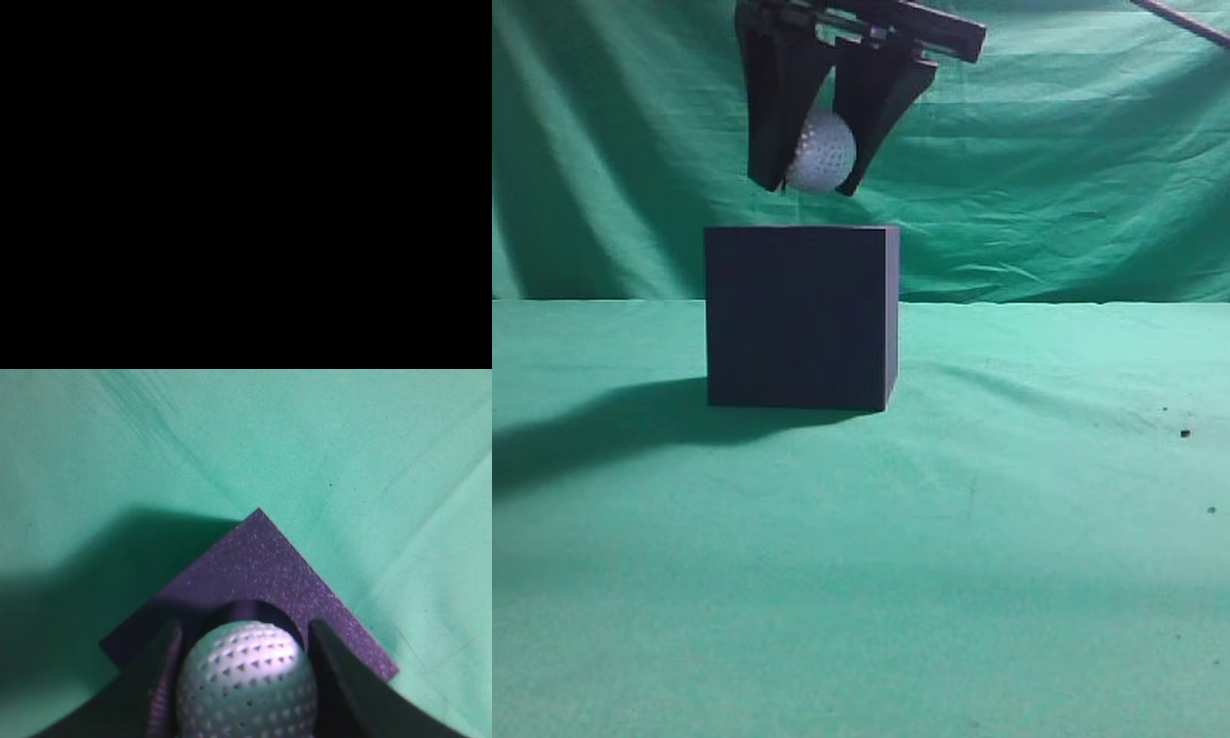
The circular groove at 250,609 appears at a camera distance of 0.137 metres.
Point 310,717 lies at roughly 0.092 metres from the camera.
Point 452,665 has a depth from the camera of 0.226 metres.
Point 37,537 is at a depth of 0.235 metres.
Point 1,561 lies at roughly 0.235 metres from the camera.
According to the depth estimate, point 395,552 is 0.232 metres from the camera.
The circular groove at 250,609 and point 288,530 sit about 0.103 metres from each other.
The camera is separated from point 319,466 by 0.235 metres.
